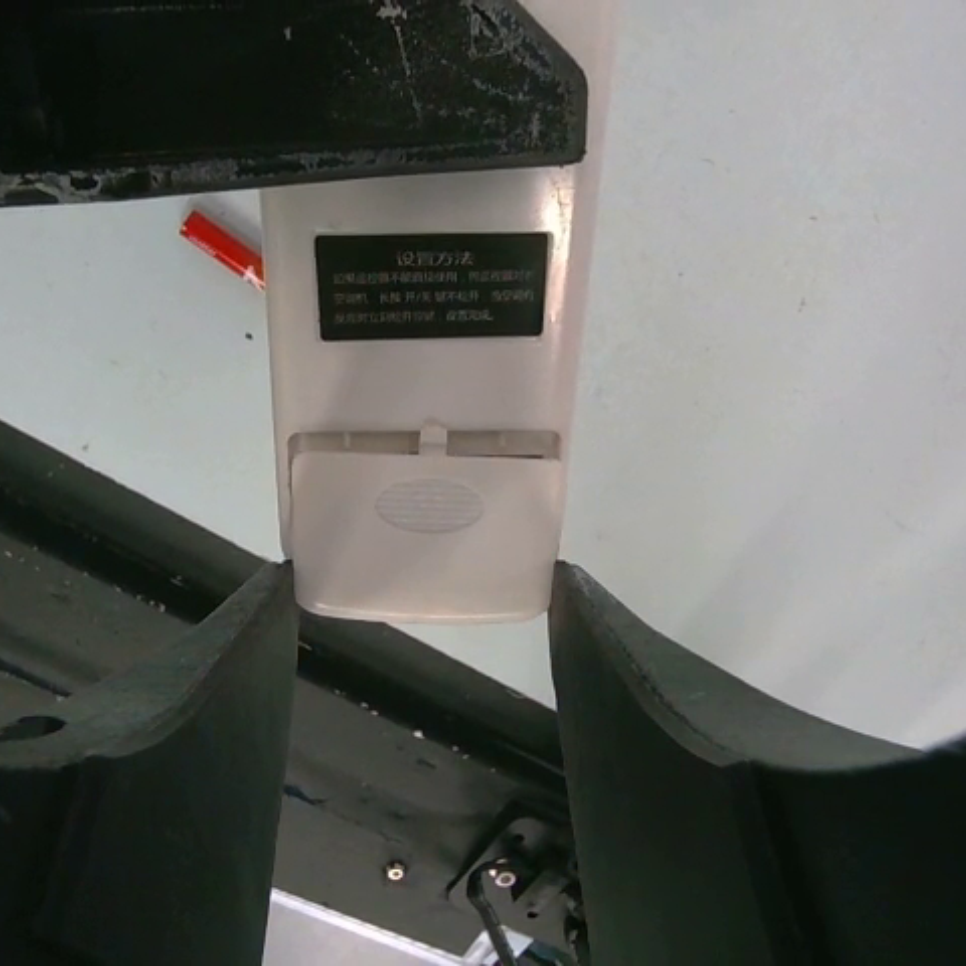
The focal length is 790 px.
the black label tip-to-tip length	1.4 inches
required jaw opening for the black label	0.6 inches
